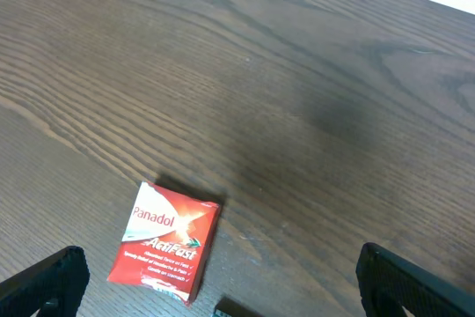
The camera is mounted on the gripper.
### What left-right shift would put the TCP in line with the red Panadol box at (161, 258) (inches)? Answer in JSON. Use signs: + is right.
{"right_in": -1.7}

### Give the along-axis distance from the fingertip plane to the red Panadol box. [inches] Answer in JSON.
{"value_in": 3.9}

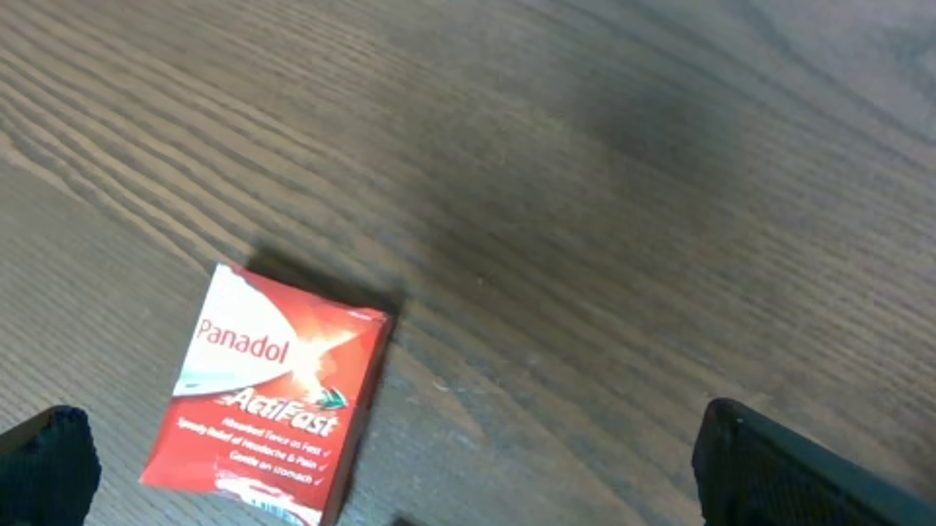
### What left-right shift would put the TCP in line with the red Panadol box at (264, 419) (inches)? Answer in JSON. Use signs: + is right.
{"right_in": -1.6}

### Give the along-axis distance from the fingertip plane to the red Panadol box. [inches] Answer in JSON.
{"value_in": 4.0}

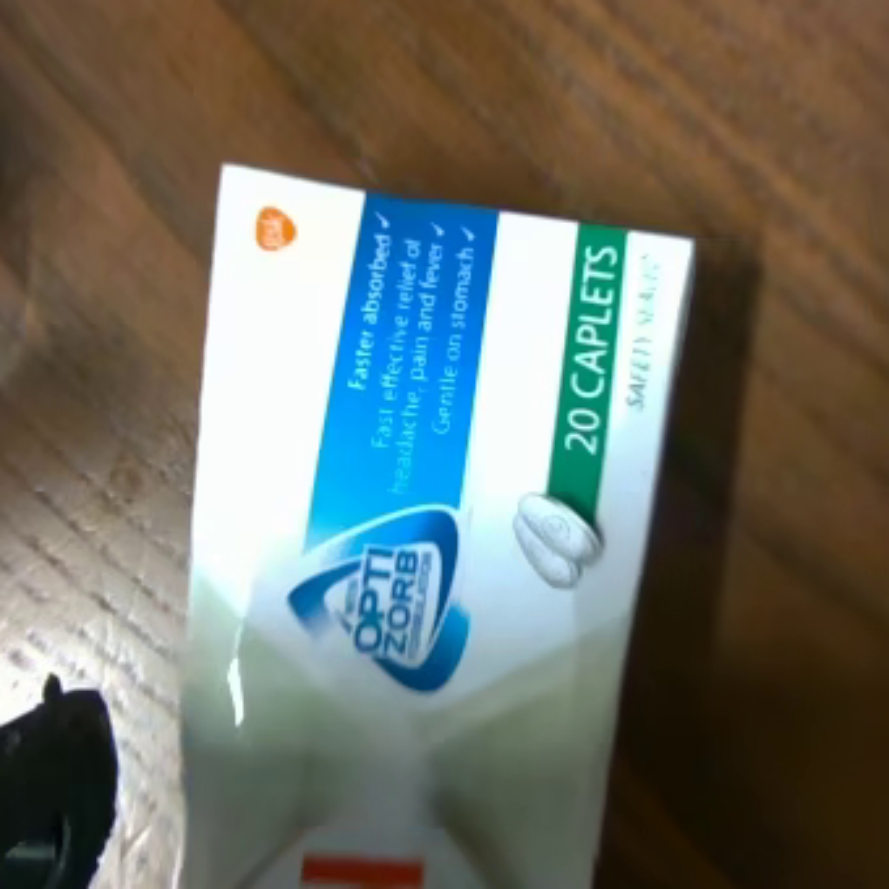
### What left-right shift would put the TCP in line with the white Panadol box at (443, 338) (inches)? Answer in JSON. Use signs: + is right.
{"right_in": -0.3}

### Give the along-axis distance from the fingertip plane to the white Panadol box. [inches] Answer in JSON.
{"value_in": 0.4}

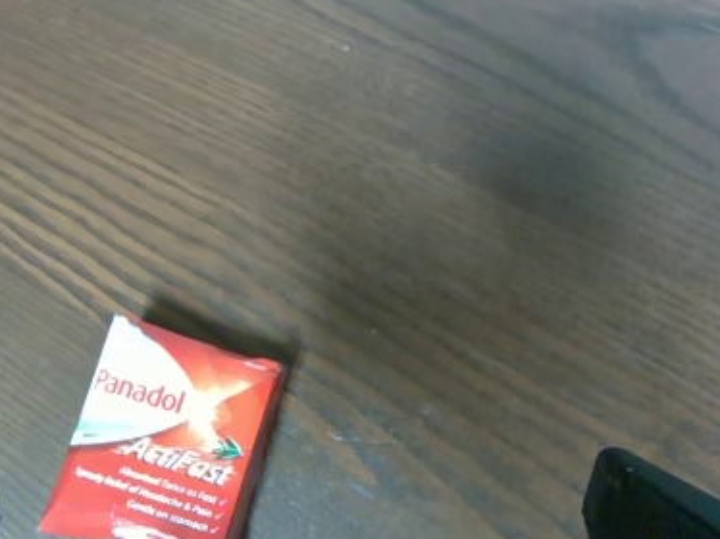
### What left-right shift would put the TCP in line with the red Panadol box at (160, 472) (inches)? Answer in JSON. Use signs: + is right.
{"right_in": -1.6}

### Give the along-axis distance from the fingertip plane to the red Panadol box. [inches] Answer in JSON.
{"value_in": 3.9}

